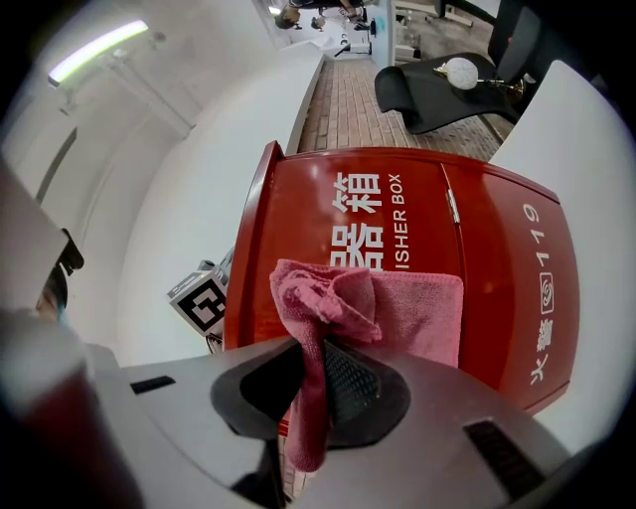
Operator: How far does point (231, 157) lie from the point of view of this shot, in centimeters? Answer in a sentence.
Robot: Along the camera's viewing axis, point (231, 157) is 64.4 centimeters out.
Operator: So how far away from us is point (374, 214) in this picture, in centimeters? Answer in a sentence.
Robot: Looking through the camera, point (374, 214) is about 12.3 centimeters away.
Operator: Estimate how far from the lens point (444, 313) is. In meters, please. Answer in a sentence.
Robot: Along the camera's viewing axis, point (444, 313) is 0.102 meters out.
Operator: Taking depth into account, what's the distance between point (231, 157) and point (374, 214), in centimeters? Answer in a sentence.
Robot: Measured point to point, point (231, 157) and point (374, 214) are 88.8 centimeters apart.
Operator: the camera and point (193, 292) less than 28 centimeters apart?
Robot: Yes
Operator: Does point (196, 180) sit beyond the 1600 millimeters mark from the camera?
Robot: No
